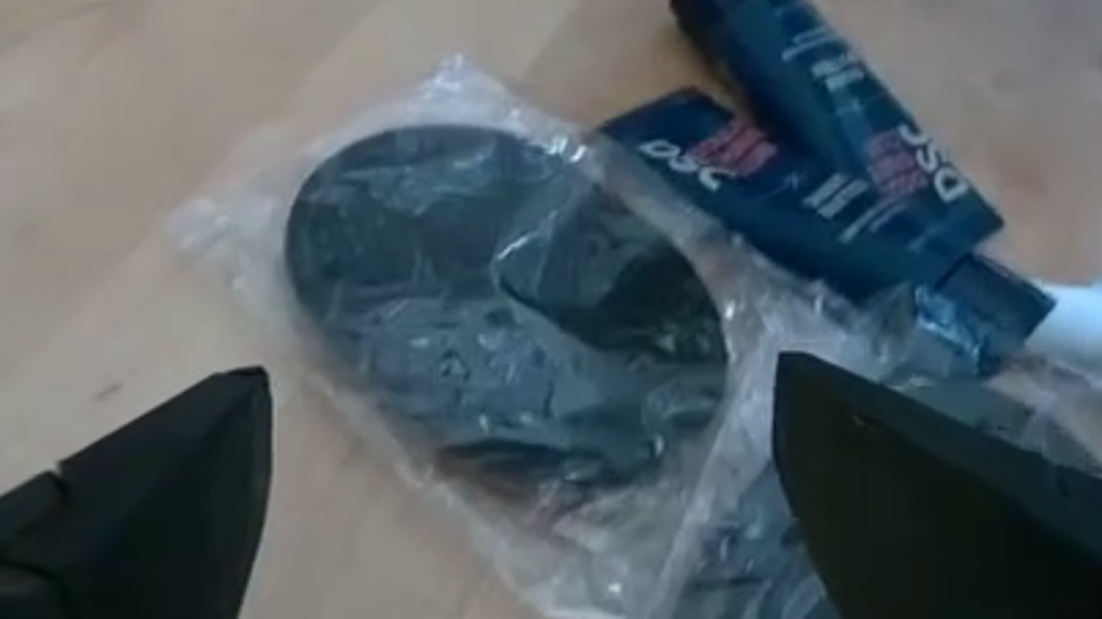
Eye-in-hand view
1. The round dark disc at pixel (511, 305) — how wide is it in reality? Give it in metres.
0.10 m
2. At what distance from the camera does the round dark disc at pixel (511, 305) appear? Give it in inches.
7 in
